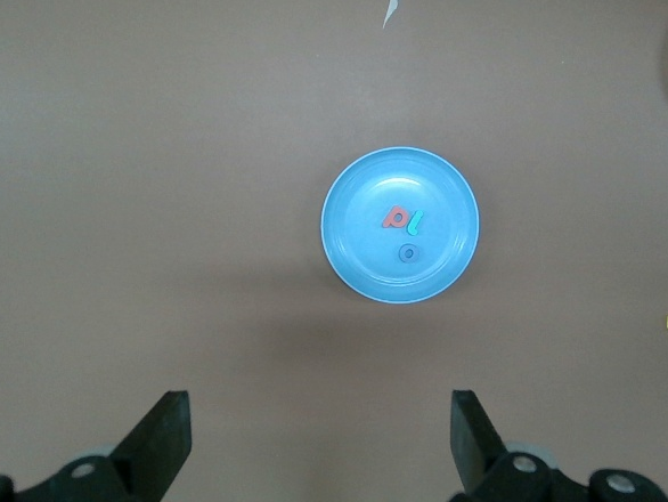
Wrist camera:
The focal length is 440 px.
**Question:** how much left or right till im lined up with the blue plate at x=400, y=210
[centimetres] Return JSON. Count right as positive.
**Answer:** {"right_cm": 7.4}

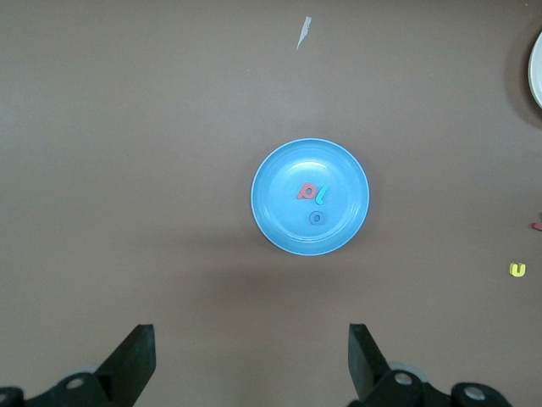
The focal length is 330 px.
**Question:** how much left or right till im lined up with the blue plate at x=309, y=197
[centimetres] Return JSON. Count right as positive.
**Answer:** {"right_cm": 7.1}

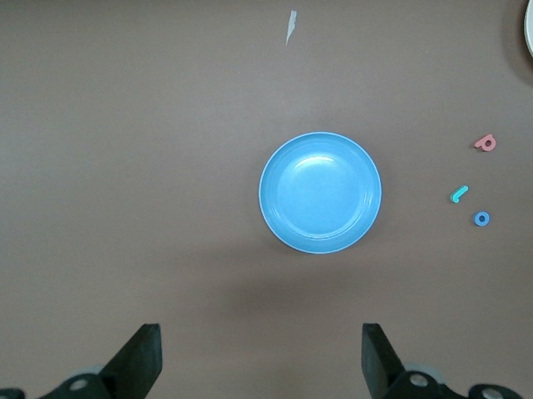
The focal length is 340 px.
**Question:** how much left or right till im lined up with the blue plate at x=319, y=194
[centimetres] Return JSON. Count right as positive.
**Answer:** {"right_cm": 6.9}

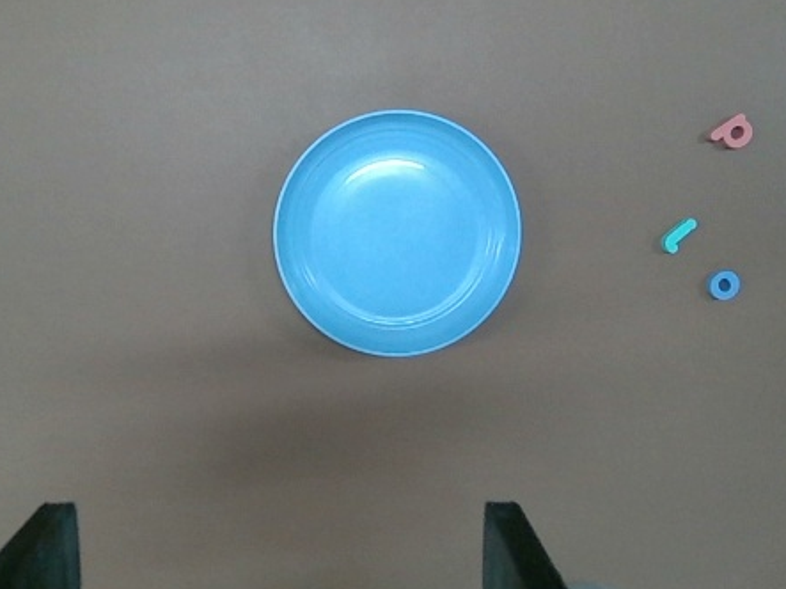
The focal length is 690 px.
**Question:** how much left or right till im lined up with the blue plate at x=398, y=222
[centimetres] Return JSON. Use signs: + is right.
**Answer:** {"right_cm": 6.8}

